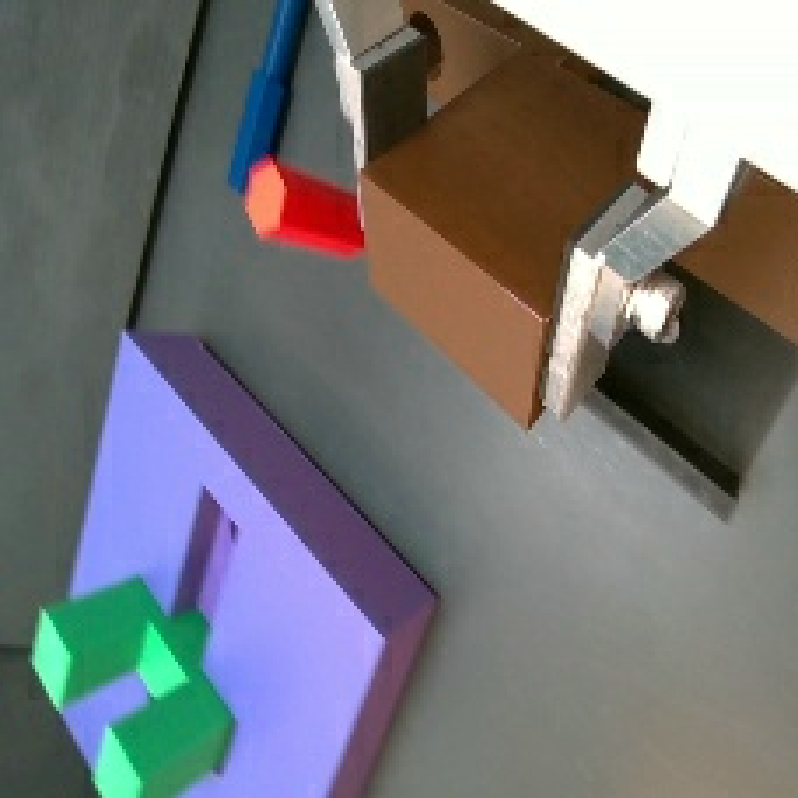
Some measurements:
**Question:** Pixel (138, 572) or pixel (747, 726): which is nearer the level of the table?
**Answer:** pixel (747, 726)

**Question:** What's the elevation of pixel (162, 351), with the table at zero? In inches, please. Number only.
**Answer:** 1.6

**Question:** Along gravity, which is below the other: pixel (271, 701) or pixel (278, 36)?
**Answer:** pixel (278, 36)

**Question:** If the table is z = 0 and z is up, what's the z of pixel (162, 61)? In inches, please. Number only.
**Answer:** 0.8

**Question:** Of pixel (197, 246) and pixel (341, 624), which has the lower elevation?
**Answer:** pixel (197, 246)

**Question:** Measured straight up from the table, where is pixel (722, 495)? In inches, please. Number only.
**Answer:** 1.9

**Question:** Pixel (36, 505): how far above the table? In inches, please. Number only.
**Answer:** 1.4

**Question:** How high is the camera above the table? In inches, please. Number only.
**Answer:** 10.1

